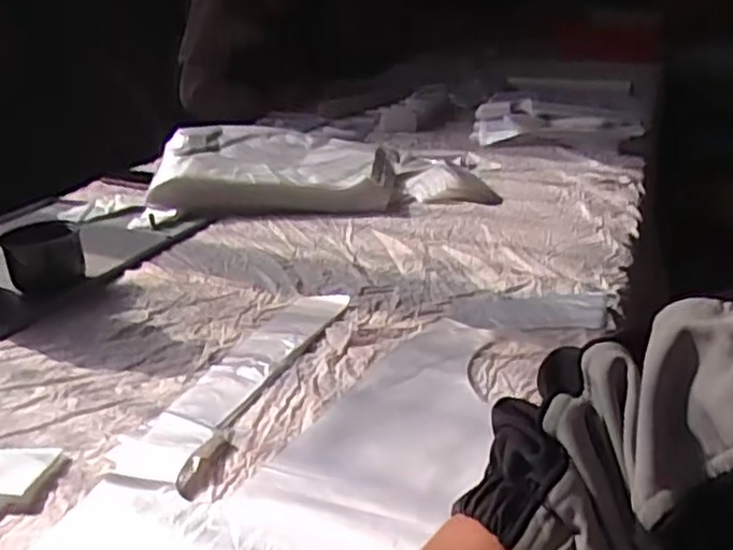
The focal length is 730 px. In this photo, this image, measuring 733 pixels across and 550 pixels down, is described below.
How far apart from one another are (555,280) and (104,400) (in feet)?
1.580

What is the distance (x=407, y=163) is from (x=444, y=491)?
2.712ft

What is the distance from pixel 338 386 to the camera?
646 millimetres

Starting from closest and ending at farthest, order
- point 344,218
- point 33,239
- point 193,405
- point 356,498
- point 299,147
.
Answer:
1. point 356,498
2. point 193,405
3. point 33,239
4. point 344,218
5. point 299,147

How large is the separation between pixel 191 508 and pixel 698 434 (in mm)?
346

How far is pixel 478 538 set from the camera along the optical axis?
1.047 ft

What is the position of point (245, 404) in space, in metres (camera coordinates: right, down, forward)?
(-0.103, 0.111, 0.626)

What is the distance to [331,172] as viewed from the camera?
3.840ft

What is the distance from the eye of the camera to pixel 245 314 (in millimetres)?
789

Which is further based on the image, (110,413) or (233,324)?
(233,324)

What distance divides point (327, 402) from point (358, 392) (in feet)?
0.093

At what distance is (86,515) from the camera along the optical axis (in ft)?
1.630

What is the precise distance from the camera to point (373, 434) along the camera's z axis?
22.34 inches

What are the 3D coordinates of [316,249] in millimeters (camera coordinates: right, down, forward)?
(-65, -33, 950)

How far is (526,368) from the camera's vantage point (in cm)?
65.3

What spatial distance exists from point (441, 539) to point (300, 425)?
271mm

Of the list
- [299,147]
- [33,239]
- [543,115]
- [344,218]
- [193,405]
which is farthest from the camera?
[543,115]

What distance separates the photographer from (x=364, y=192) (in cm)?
110.7

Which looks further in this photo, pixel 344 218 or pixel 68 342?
pixel 344 218

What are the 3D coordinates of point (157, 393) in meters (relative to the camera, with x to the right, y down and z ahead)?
(-0.186, 0.105, 0.649)

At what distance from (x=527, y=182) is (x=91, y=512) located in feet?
3.008

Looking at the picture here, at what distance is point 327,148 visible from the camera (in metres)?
1.231

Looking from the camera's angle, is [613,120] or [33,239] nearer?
[33,239]
